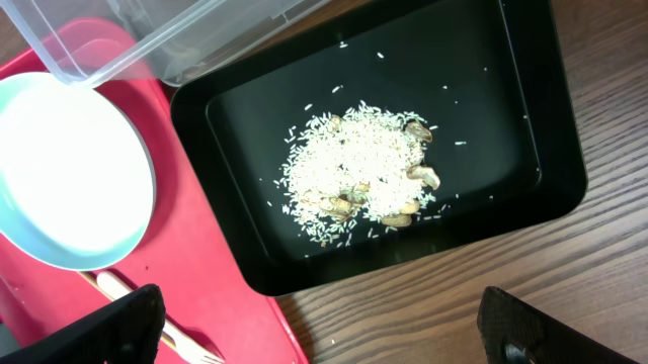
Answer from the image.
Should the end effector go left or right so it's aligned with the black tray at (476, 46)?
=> right
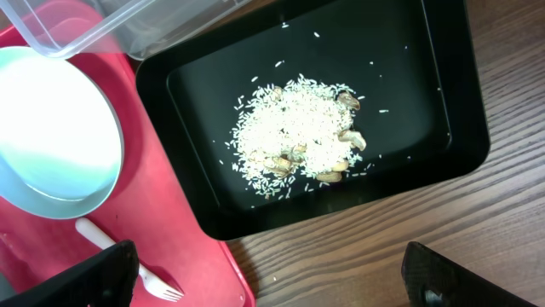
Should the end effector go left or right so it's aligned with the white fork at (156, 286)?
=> left
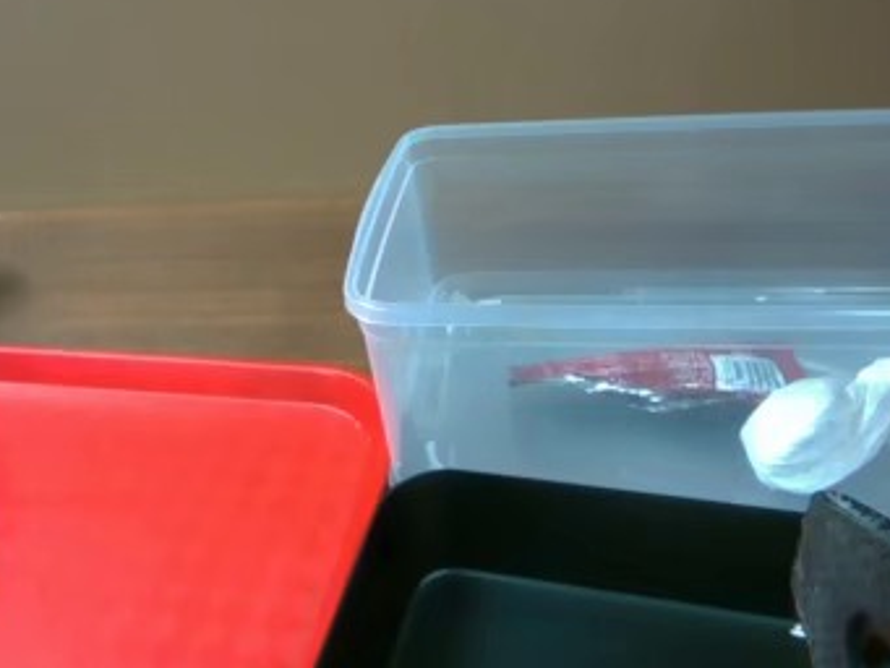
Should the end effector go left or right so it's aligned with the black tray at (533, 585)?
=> right
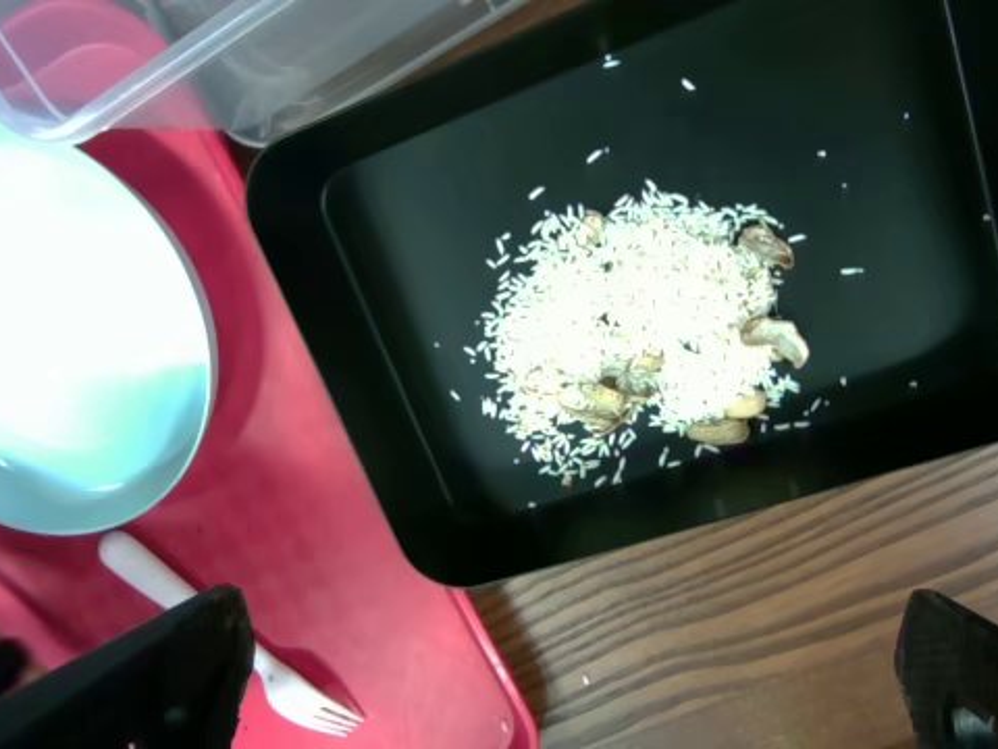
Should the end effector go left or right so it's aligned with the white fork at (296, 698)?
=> left
